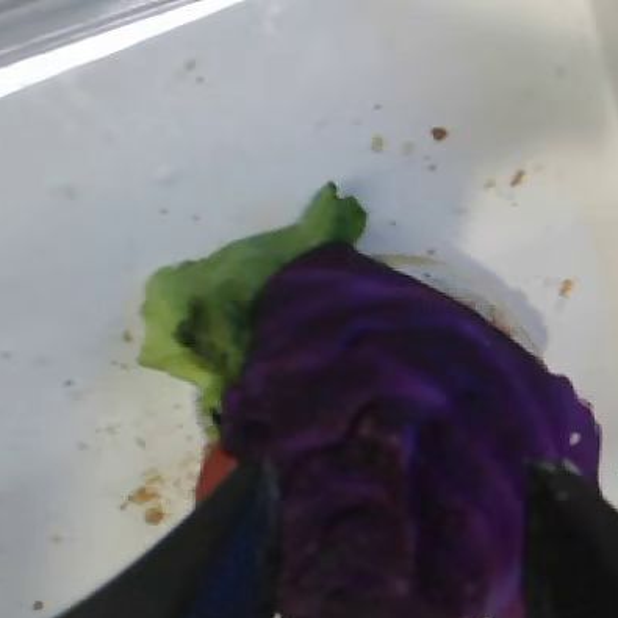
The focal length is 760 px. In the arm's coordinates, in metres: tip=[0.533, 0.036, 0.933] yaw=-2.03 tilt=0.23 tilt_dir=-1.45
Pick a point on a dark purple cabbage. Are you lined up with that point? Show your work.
Dark purple cabbage: pixel (401, 415)
Where the gripper would land: (366, 434)
Gap right in the image ~ 0.007 m
Gap up in the image ~ 0.004 m
Image right, in the arm's axes = (cos(yaw), sin(yaw)) = (cos(-2.03), sin(-2.03)) = (-0.443, -0.896)
Image up, in the arm's axes = (-sin(yaw), cos(yaw)) = (0.896, -0.443)
Move = gap right * image right + gap up * image up = 0.007 * (-0.443, -0.896) + 0.004 * (0.896, -0.443) = (0.000, -0.008) m
Goal = tip + move = (0.533, 0.036) + (0.000, -0.008) = (0.533, 0.028) m
Distance to move = sqrt(0.000**2 + (-0.008)**2) = 0.008 m
Lined up (within 0.02 m)? 0.008 < 0.02, so yes
